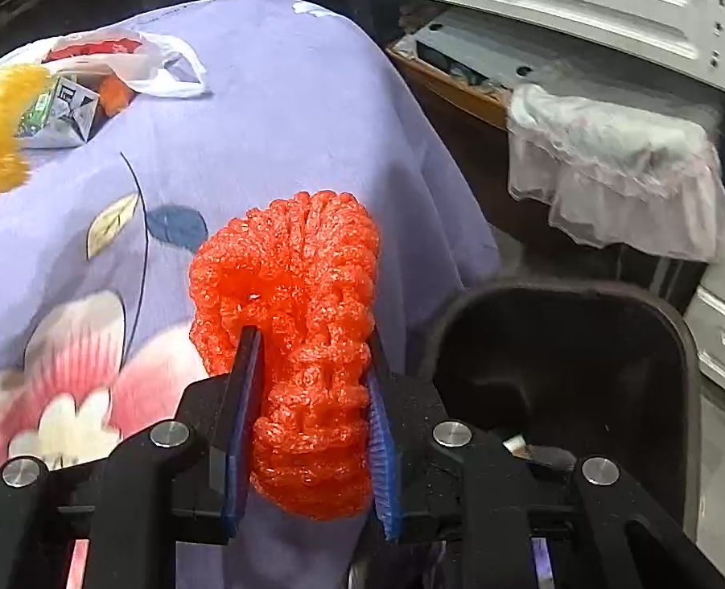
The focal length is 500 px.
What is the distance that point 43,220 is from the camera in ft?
0.894

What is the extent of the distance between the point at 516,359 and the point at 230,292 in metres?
0.369

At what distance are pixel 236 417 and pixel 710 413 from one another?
0.951 m

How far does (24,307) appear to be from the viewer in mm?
222

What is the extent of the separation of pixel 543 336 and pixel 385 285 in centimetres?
21.5

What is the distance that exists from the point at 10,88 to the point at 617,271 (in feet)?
3.185

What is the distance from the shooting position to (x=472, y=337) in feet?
1.332

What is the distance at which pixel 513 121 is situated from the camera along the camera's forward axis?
0.720 meters

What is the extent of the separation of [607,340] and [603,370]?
0.143 ft

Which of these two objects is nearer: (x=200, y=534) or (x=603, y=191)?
(x=200, y=534)

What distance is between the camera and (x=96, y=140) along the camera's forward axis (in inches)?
12.78

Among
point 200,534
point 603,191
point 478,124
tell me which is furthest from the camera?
point 478,124

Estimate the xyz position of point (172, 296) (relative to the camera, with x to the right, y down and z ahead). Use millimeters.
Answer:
(-83, 2, 208)

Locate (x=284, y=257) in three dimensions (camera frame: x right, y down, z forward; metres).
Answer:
(-0.021, -0.010, 0.130)

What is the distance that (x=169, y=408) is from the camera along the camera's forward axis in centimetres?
17.2

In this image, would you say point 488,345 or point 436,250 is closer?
point 436,250

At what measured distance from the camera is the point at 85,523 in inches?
2.51

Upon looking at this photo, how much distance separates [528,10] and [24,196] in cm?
65.7

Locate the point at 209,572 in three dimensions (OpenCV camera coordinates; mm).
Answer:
(-57, 116, 172)

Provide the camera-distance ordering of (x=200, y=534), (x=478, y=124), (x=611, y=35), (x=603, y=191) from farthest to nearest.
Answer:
(x=478, y=124), (x=603, y=191), (x=611, y=35), (x=200, y=534)

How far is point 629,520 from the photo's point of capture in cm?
6.0

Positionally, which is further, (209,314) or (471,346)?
(471,346)

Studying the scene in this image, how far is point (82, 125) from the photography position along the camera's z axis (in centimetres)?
31.8
